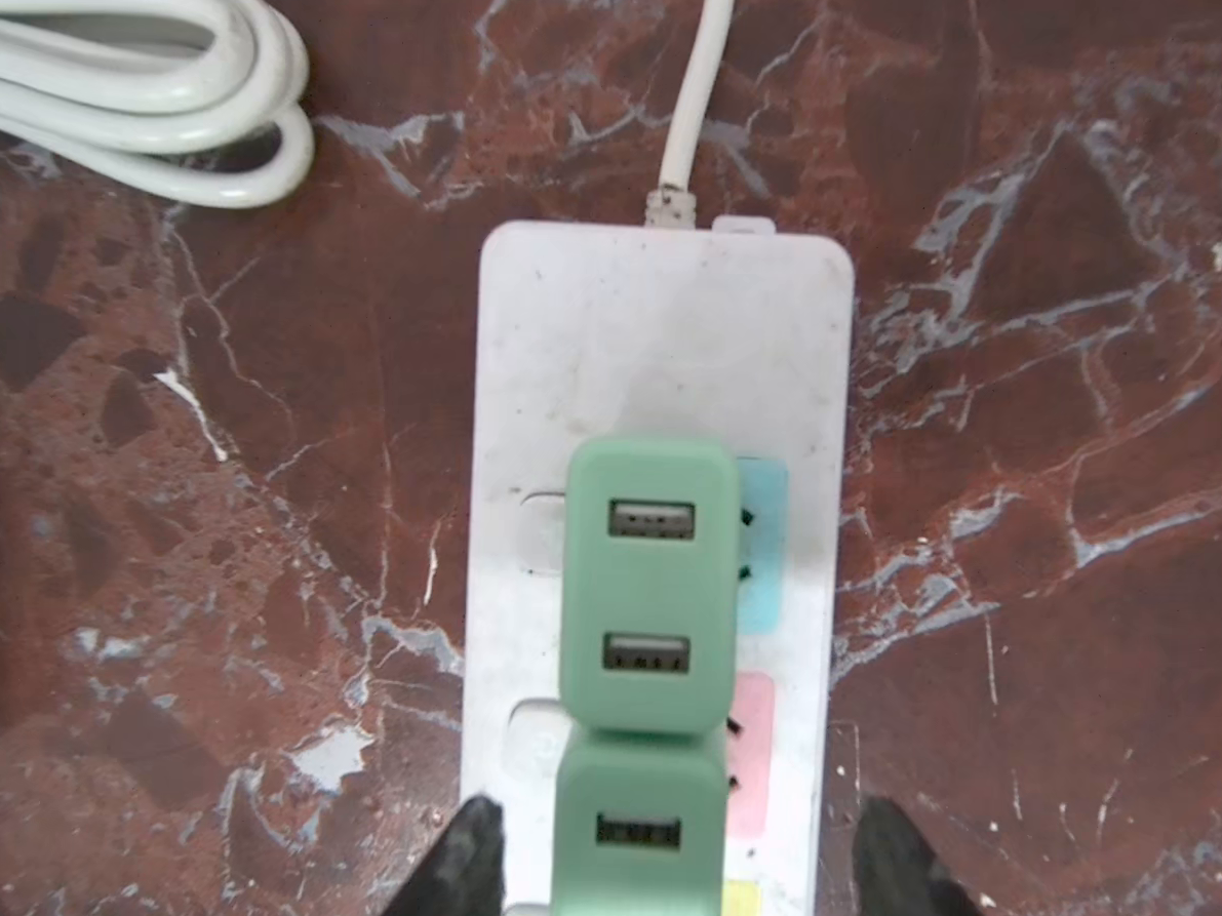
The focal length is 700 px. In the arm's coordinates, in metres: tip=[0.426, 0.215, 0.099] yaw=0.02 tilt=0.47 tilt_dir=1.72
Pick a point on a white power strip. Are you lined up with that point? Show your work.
White power strip: pixel (661, 325)
Going straight down, the gripper lands at: (665, 804)
Offset right in the picture: about -0.004 m
Offset up in the picture: about 0.071 m
Picture right, in the arm's axes = (cos(yaw), sin(yaw)) = (cos(0.02), sin(0.02)) = (1.000, 0.020)
Picture up, in the arm's axes = (-sin(yaw), cos(yaw)) = (-0.020, 1.000)
Move = offset right * picture right + offset up * picture up = -0.004 * (1.000, 0.020) + 0.071 * (-0.020, 1.000) = (-0.005, 0.071) m
New position = tip + move = (0.426, 0.215) + (-0.005, 0.071) = (0.421, 0.286) m
Distance to move = sqrt((-0.005)^2 + 0.071^2) = 0.071 m
Lined up (within 0.02 m)? 0.071 >= 0.02, so no
